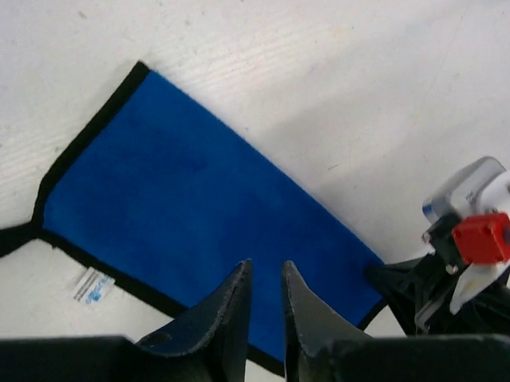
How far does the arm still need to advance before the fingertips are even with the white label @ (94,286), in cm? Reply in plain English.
Something like 4.7 cm.
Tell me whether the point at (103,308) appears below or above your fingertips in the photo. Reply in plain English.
In the photo, the point at (103,308) is below the fingertips.
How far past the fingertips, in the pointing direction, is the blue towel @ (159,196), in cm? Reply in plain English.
9.7 cm ahead.
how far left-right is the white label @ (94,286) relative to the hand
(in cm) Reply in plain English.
From here, 13.7 cm to the left.
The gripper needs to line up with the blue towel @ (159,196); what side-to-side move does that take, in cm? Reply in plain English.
For the blue towel @ (159,196): 8.7 cm to the left.
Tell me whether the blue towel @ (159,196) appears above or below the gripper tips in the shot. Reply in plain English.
The blue towel @ (159,196) appears above the gripper tips in the shot.
